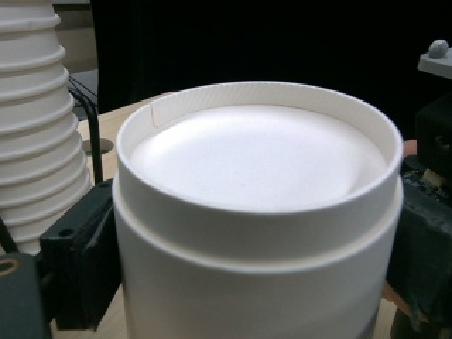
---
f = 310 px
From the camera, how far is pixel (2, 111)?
152 millimeters
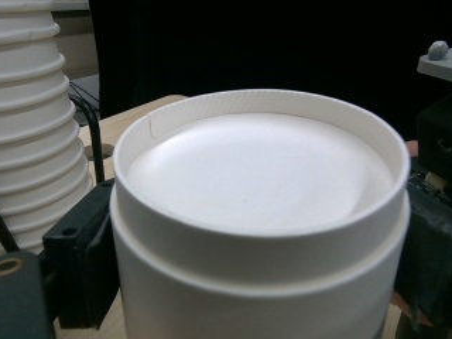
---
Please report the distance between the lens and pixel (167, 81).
1419 millimeters
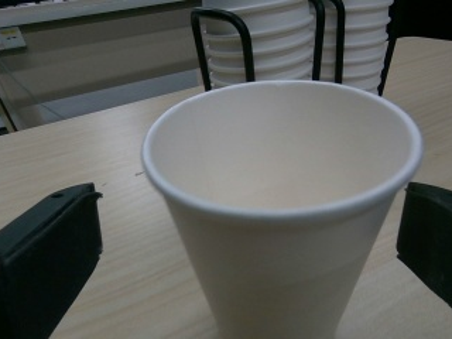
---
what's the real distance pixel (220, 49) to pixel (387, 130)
158 millimeters
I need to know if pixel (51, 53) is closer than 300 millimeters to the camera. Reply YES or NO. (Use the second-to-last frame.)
YES
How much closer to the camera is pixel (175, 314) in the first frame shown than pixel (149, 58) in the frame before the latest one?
1362 millimeters
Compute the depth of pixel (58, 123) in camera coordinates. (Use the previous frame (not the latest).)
179 millimeters
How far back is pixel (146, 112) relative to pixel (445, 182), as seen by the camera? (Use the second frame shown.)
400 millimeters
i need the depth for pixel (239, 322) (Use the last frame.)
114 millimeters
